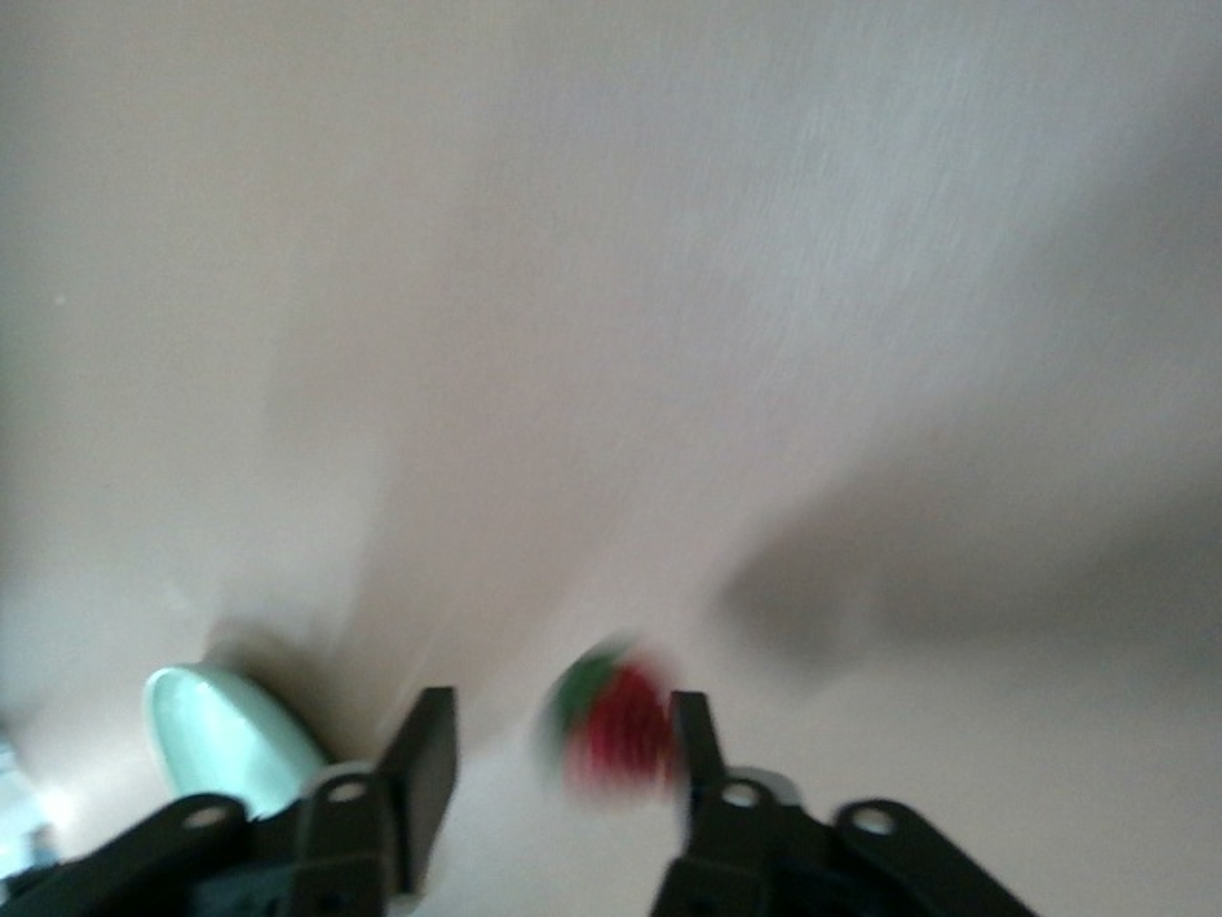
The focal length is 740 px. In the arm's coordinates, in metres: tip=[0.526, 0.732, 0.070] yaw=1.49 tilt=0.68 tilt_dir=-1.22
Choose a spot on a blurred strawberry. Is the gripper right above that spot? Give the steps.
Blurred strawberry: pixel (617, 721)
Spot straight below the gripper: (571, 726)
Error right in the image ≈ 0.011 m
Error up in the image ≈ 0.005 m
Image right, in the arm's axes = (cos(yaw), sin(yaw)) = (cos(1.49), sin(1.49)) = (0.081, 0.997)
Image up, in the arm's axes = (-sin(yaw), cos(yaw)) = (-0.997, 0.081)
Move = error right × image right + error up × image up = 0.011 × (0.081, 0.997) + 0.005 × (-0.997, 0.081) = (-0.004, 0.011) m
Target = tip + move = (0.526, 0.732) + (-0.004, 0.011) = (0.522, 0.743) m
Distance to move = √((-0.004)² + 0.011²) = 0.012 m
Lined up (within 0.02 m)? 0.012 < 0.02, so yes
